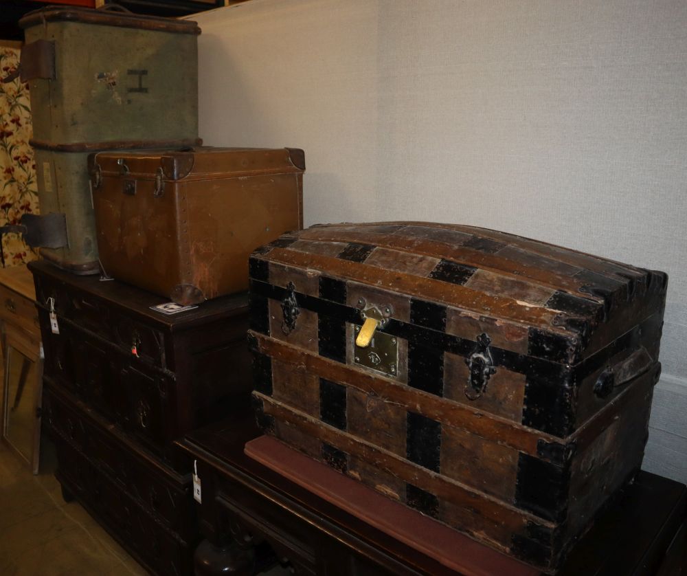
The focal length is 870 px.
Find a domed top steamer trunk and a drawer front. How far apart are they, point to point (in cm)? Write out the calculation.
Domed top steamer trunk: at (459, 373), depth ≈ 155.2 cm
Drawer front: at (124, 467), depth ≈ 242.7 cm
Offset across the image ≈ 89.2 cm
Depth offset = 242.7 - 155.2 = 87.5 cm
Total distance = sqrt(offset across the image^2 + depth offset^2) = sqrt(89.2^2 + 87.5^2) = 125.0 cm
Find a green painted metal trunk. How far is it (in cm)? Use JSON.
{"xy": [102, 104], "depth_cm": 238.6}
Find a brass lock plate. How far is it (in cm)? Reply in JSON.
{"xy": [378, 353], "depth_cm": 165.0}
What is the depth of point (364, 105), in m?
2.202
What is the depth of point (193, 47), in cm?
258.8
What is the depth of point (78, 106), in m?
2.339
